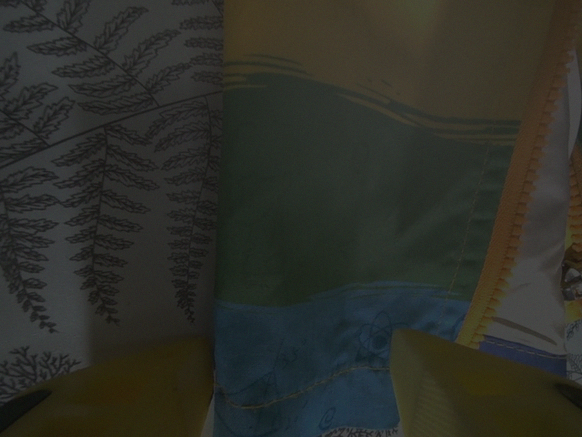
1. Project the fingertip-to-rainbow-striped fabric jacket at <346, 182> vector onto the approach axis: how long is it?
1.9 cm
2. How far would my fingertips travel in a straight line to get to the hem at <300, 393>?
1.4 cm
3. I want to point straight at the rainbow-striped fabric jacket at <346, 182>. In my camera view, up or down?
Up
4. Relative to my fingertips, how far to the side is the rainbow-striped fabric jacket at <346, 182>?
Right: 1.2 cm
